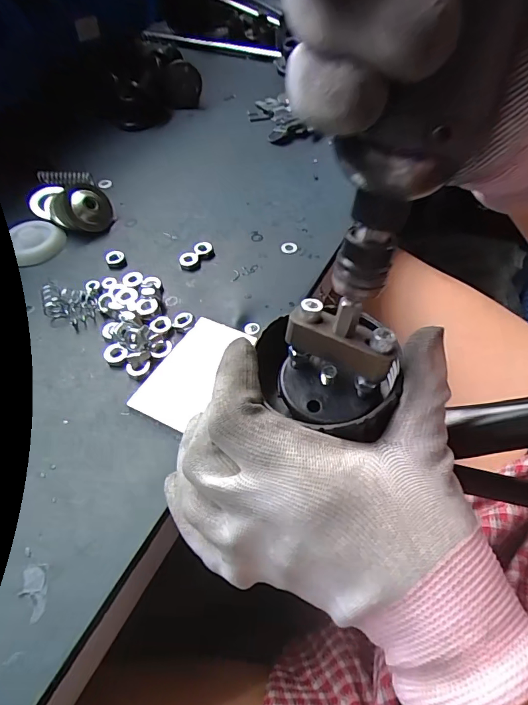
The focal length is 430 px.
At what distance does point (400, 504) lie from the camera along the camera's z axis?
0.154 m

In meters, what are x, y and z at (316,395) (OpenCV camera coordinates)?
(0.022, 0.019, 0.187)

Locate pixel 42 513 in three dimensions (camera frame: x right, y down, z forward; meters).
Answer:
(-0.108, 0.079, 0.213)

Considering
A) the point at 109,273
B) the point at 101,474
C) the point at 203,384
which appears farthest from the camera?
the point at 109,273

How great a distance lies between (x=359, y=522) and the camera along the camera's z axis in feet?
0.489

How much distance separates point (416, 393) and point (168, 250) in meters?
0.232

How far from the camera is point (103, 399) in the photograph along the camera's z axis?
0.252 m

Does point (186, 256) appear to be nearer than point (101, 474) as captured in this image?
No

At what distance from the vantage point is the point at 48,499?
0.217 meters

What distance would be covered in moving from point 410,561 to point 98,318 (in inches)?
9.25

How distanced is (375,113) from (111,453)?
20.1 cm

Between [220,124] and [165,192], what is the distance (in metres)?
0.136

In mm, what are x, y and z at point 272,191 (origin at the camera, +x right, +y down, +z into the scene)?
(8, -141, 382)

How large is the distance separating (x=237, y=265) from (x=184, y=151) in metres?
0.186

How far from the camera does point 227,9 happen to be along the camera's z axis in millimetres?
769

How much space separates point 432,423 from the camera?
0.562 ft

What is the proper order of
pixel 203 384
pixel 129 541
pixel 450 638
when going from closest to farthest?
pixel 450 638 < pixel 129 541 < pixel 203 384

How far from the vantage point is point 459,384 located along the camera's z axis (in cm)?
35.1

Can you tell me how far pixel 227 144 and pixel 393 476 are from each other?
39.2cm

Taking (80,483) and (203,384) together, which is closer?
(80,483)

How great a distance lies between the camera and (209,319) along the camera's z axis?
0.924 feet

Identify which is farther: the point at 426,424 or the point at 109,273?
the point at 109,273

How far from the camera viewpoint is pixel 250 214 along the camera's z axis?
0.365m
